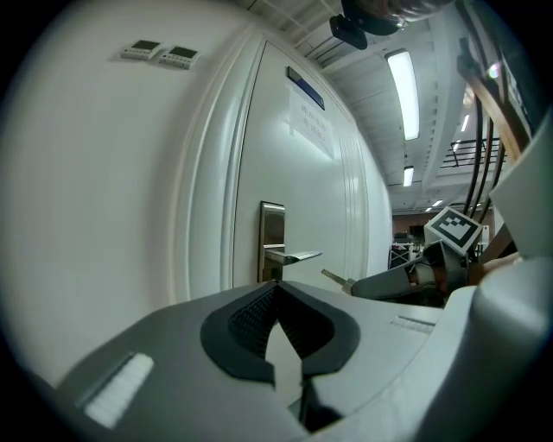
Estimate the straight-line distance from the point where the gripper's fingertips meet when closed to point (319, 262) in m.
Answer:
0.372

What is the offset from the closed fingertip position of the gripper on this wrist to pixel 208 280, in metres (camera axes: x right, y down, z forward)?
(-0.127, 0.056, 0.093)

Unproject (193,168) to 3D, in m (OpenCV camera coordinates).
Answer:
(-0.137, -0.084, 0.189)

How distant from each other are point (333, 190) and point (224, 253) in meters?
0.487

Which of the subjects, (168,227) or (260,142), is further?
(260,142)

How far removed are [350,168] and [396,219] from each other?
465.2 centimetres

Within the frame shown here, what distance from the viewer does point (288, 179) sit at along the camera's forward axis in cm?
35.2

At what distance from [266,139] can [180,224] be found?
28.3 centimetres

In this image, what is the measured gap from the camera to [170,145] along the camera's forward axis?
166 mm

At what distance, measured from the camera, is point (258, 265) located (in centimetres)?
28.3

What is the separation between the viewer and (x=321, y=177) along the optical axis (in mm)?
470

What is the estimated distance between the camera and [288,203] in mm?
349

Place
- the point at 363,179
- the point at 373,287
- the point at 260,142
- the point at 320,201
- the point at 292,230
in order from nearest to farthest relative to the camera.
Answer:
the point at 373,287
the point at 260,142
the point at 292,230
the point at 320,201
the point at 363,179

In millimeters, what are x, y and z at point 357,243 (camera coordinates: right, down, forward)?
(490, 151, 711)

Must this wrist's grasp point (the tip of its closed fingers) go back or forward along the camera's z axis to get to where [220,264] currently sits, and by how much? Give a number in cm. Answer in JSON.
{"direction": "forward", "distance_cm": 11.4}

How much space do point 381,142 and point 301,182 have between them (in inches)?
92.74

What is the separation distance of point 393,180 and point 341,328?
4.303 metres

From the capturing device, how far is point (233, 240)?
0.821 feet

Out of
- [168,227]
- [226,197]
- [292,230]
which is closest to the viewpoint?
[168,227]

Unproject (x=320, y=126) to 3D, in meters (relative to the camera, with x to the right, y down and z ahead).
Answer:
(0.198, -0.419, 0.502)

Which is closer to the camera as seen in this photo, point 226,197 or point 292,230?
point 226,197

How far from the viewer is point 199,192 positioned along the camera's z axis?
0.196m

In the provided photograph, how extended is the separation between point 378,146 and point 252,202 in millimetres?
2613

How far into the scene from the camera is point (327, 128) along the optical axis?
1.813 feet

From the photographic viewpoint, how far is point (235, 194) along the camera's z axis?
0.252 metres

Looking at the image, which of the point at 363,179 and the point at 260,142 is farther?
the point at 363,179

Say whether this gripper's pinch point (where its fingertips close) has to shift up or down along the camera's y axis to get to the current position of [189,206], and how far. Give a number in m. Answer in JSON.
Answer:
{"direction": "up", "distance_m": 0.073}
